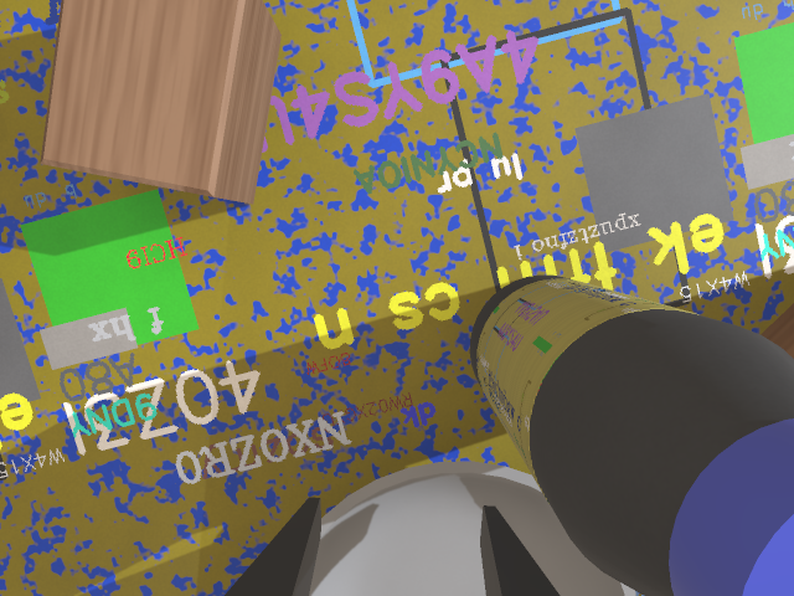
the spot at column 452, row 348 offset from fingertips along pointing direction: 3.8cm
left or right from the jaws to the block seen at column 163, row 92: left
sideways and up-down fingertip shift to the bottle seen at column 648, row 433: 3.2cm right and 5.9cm up
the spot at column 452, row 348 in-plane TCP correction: 1.4cm right and 3.0cm up
